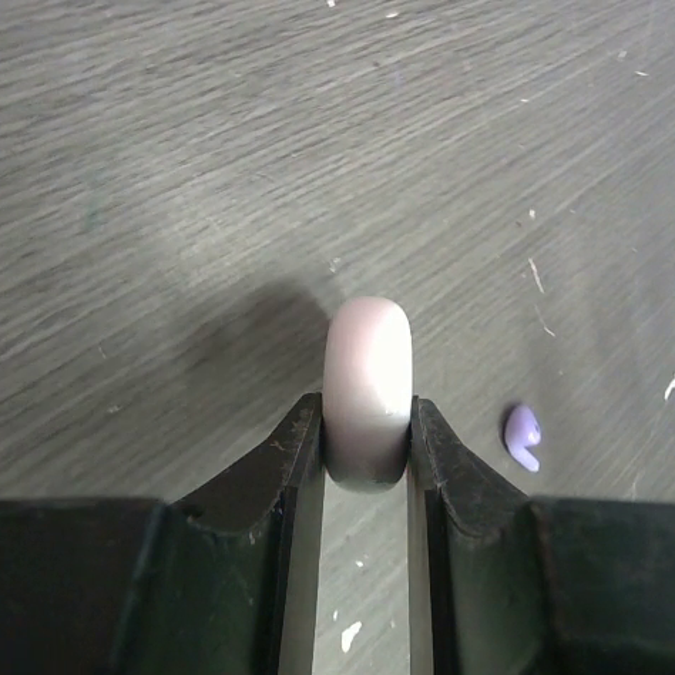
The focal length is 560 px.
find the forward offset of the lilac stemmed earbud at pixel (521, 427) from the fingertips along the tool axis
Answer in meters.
~0.035 m.

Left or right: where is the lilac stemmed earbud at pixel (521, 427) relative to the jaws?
Right.

